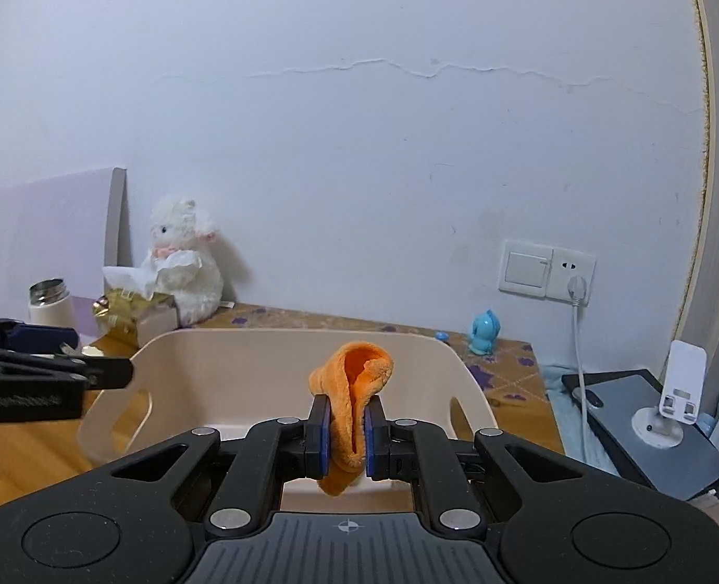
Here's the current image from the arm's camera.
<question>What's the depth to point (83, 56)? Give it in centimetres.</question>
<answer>about 64.6 centimetres</answer>
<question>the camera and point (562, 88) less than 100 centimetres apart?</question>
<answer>yes</answer>
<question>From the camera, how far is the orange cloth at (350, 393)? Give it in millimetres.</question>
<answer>about 135 millimetres</answer>
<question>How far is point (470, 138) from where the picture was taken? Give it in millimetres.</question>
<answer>about 574 millimetres</answer>
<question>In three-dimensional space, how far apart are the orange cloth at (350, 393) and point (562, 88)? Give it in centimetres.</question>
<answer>about 62.2 centimetres</answer>
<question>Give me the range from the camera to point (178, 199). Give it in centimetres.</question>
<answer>about 63.3 centimetres</answer>
